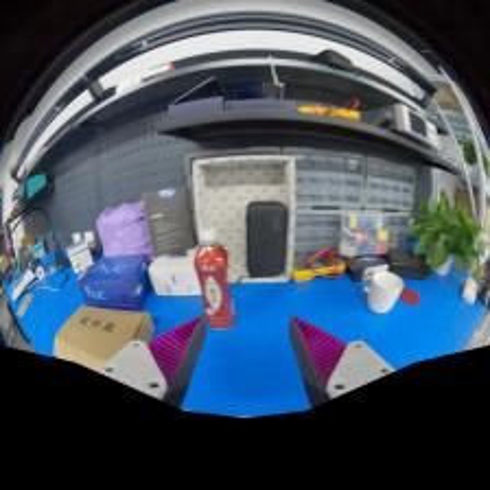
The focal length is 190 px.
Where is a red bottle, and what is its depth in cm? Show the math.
Pixel: (213, 283)
Edges: (202, 287), (226, 284)
Size in the image = √((226 − 202)² + (287 − 284)²) = 24 px
Actual size ≈ 4.5 cm
Distance from the camera = focal length × actual size ÷ size in the image = 190 × 4.5 ÷ 24 = 35.6 cm
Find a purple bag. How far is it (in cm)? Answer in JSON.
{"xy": [123, 230], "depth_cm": 51.7}
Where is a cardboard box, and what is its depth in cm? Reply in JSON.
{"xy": [101, 333], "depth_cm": 26.5}
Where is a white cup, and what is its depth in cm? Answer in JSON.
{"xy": [386, 289], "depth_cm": 33.1}
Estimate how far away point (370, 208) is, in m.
0.549
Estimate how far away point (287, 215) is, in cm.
48.3
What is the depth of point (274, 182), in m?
0.518
